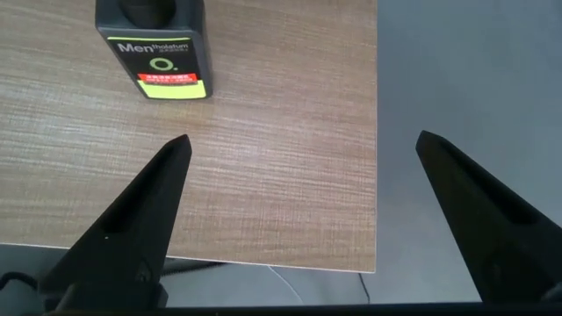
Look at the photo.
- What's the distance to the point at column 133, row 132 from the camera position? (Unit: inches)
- I'd say 9.9 inches.
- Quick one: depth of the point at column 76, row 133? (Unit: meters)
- It's about 0.243 meters away.
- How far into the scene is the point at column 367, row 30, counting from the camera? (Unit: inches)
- 11.9 inches, roughly.
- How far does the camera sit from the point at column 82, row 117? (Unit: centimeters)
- The camera is 24.6 centimeters from the point at column 82, row 117.
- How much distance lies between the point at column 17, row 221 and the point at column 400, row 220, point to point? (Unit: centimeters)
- My estimate is 103.1 centimeters.
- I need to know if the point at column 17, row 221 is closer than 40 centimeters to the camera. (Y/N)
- Y
